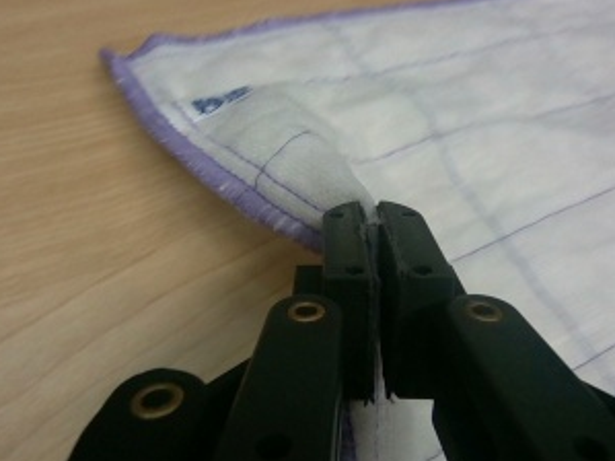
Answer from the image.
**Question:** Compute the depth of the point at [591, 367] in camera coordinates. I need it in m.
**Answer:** 0.13 m

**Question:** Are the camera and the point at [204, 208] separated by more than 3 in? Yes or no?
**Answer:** yes

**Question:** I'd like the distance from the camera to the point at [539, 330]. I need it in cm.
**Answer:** 13 cm

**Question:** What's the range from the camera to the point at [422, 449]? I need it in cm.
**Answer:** 10 cm

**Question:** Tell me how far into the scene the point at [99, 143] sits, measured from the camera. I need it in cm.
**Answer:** 15 cm

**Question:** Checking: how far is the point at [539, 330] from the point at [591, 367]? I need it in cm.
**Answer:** 2 cm

